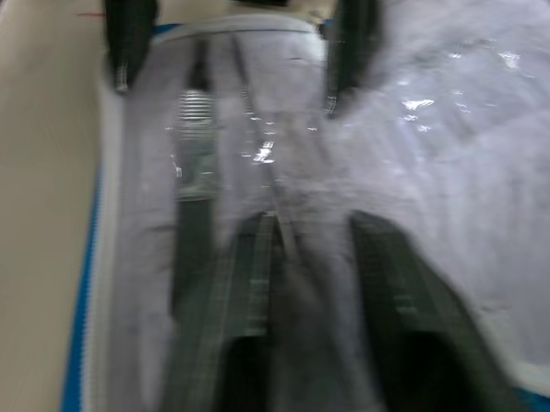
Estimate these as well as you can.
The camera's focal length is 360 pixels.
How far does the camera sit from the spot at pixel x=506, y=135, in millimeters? 106 millimeters or so.
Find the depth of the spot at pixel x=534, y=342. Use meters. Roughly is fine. The camera is 0.08 meters from the spot at pixel x=534, y=342.
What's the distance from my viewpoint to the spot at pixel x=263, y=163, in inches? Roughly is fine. Roughly 5 inches.
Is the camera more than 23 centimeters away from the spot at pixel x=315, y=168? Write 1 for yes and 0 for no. 0
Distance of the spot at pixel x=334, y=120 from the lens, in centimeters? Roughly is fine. Depth: 13 centimeters.
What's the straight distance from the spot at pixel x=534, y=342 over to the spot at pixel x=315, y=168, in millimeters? Somewhere around 71 millimeters.
